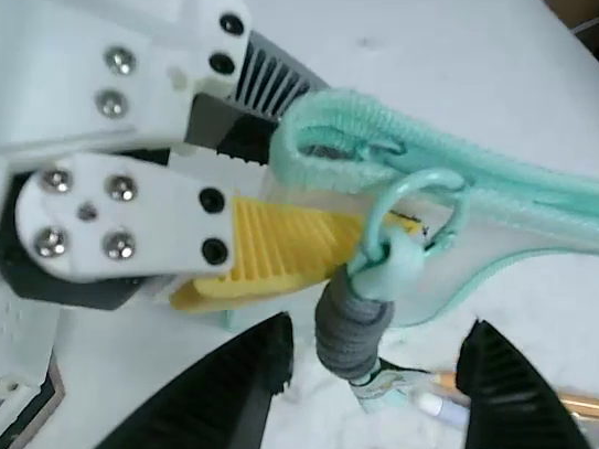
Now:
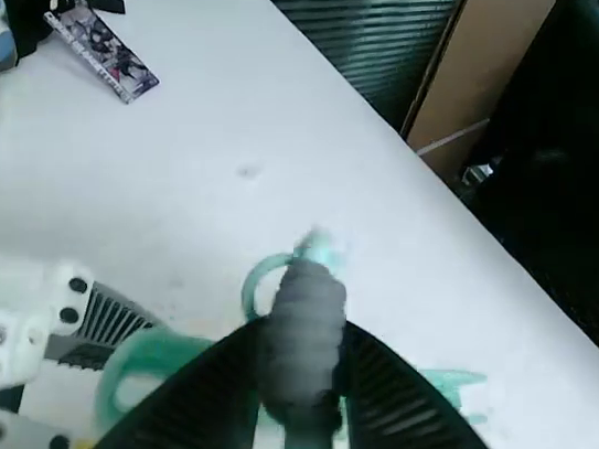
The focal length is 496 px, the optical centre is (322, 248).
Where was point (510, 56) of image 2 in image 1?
out of view
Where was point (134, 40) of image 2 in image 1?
out of view
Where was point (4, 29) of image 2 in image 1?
out of view
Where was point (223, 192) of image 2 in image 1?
[340, 66]
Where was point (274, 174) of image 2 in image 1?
[395, 47]
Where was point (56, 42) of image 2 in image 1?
out of view
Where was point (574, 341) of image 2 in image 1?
out of view
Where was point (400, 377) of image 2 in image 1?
on the gripper
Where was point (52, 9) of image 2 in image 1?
out of view
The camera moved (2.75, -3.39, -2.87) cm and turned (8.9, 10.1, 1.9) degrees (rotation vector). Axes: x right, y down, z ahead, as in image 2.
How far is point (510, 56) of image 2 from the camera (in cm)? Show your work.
In image 1: out of view, so can't triangulate
Depth ≈ 144.9 cm
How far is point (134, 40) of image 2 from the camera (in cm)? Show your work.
In image 1: out of view, so can't triangulate
Depth ≈ 54.6 cm
